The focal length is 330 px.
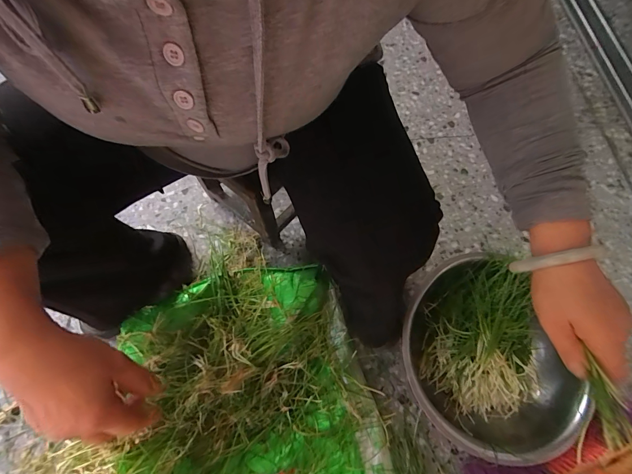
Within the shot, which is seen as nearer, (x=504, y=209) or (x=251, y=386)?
(x=251, y=386)

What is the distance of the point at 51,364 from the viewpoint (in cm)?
25.6

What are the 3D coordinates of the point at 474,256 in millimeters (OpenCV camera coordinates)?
(307, 40, 609)

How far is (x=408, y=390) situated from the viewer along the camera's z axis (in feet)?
2.016

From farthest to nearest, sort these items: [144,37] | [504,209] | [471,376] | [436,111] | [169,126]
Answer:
1. [436,111]
2. [504,209]
3. [471,376]
4. [169,126]
5. [144,37]

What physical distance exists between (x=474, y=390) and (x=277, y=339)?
1.176ft

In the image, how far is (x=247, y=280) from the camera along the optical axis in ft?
2.081

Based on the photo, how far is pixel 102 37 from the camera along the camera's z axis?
19.9 centimetres

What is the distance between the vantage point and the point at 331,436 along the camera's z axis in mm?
580

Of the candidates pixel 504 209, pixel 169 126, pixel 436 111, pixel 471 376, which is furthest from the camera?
pixel 436 111

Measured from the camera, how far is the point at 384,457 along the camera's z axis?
1.810 ft

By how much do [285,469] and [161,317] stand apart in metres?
0.336

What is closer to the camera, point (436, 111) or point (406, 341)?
point (406, 341)

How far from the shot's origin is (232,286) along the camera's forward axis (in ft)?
2.067

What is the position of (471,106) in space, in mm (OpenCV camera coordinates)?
(159, -132, 325)

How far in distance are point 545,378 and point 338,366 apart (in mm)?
392

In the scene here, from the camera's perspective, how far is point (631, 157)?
0.778 m

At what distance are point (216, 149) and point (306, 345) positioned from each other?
15.01 inches

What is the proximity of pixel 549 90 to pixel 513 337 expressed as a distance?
0.427 m

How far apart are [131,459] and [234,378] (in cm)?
16.4

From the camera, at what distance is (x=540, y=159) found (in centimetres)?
26.3

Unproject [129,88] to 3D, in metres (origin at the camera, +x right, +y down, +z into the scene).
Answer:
(-0.122, -0.098, 0.230)
